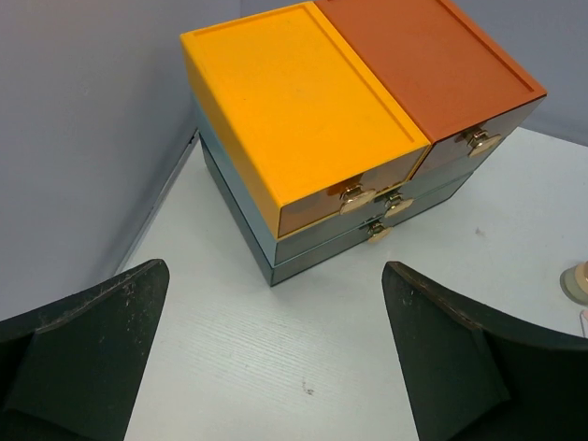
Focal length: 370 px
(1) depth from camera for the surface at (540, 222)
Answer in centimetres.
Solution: about 59.1cm
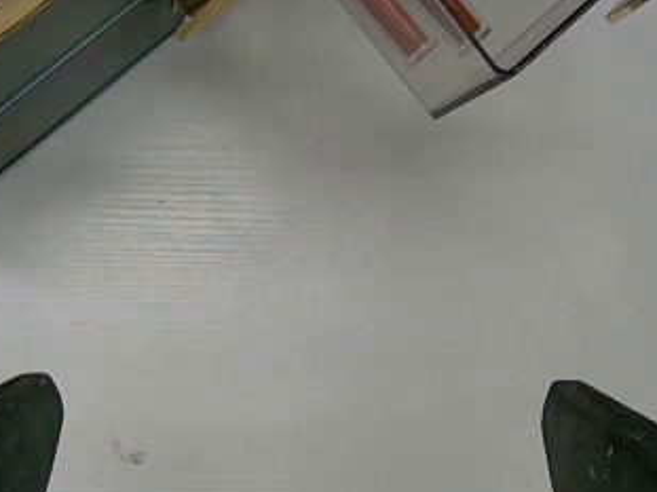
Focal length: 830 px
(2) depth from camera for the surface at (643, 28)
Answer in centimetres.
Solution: about 48.9cm
